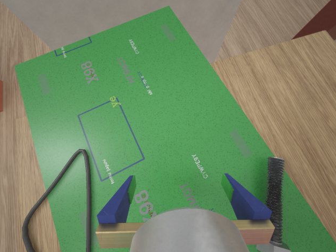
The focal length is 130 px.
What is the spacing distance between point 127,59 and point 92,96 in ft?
0.311

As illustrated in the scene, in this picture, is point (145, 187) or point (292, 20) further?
point (292, 20)

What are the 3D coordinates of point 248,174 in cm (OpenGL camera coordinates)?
(12.1, -7.2, -19.6)

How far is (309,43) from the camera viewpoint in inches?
10.01

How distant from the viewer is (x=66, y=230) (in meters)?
0.183

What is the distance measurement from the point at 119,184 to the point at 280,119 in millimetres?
277

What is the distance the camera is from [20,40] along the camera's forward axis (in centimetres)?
127.2

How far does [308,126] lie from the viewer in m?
0.213

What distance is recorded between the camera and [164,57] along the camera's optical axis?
25.1 centimetres

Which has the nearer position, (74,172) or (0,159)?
(74,172)

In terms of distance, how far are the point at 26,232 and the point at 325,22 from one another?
1783 mm

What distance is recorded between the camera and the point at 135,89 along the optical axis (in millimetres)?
235

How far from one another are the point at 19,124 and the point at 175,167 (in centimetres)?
26.9

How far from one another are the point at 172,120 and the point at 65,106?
18.6cm

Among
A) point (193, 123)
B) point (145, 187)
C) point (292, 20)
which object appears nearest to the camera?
point (145, 187)

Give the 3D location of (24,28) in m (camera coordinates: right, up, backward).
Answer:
(-1.411, 0.958, -1.310)

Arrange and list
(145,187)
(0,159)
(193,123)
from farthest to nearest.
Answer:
1. (0,159)
2. (193,123)
3. (145,187)

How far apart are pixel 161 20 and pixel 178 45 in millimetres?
73

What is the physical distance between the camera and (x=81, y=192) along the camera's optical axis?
195 mm

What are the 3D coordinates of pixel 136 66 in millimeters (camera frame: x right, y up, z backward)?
(-59, 110, -247)

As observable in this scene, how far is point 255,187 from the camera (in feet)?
0.628

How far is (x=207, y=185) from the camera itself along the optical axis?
0.635ft

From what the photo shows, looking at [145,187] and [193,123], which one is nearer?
[145,187]
